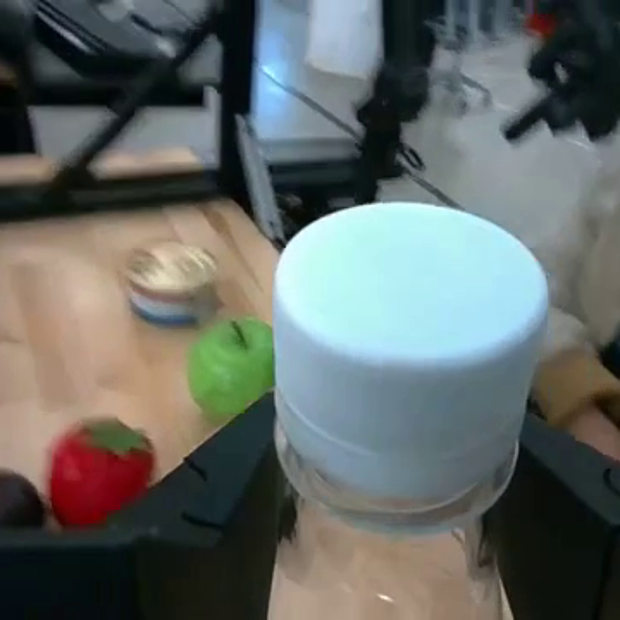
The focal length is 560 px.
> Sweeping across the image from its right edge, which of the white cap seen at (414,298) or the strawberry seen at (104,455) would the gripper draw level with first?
the white cap
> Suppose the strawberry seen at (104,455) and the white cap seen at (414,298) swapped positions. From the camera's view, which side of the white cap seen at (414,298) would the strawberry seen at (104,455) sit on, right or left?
right
